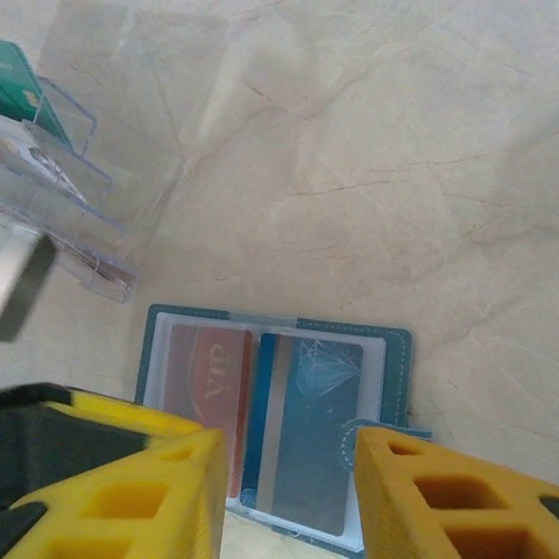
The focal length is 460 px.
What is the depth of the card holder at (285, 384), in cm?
22.2
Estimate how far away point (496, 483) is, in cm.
6.6
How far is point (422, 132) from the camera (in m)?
0.223
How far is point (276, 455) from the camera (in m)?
0.220
